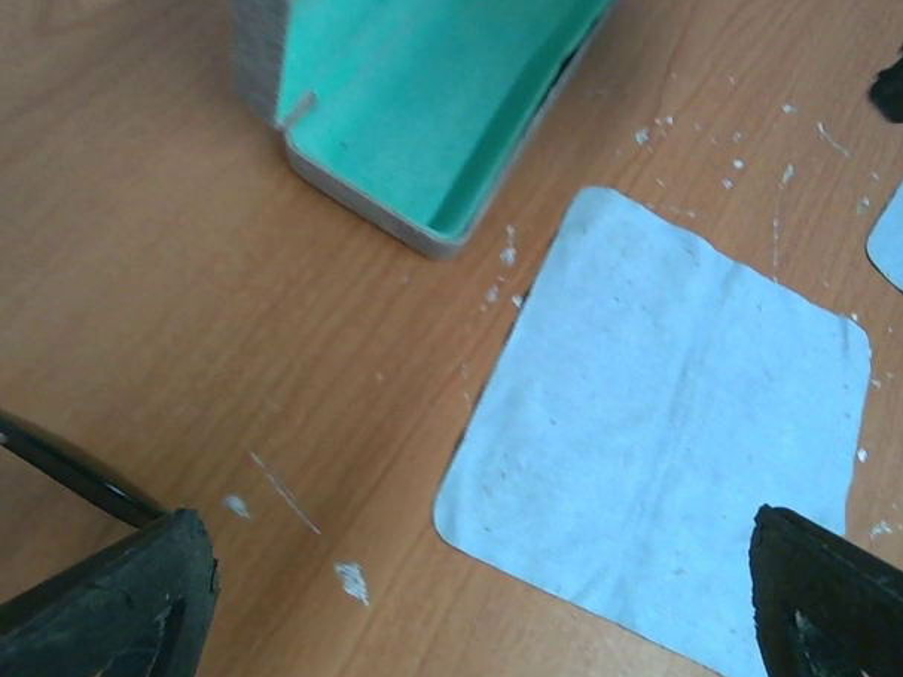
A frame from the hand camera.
**Question:** L/R offset to the green tray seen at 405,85 from the tips? Answer in a sentence.
**Answer:** The sideways correction needed to align the end effector with the green tray is 2.7cm to the left.

**Question:** L/R offset to the pale blue cloth seen at 670,395 from the tips? Answer in a sentence.
**Answer:** The sideways correction needed to align the end effector with the pale blue cloth seen at 670,395 is 6.6cm to the right.

**Question:** Along the approach axis only, how far from the fingertips to the pale blue cloth seen at 670,395? Answer in a sentence.
**Answer:** In the pointing direction, the distance still to close between the jaws and the pale blue cloth seen at 670,395 is 10.3cm.

**Question:** In the direction the gripper is pointing, how far off is the green tray? Answer in a sentence.
**Answer:** Projected onto the approach axis, the distance from the fingertips to the green tray comes to 15.9cm.

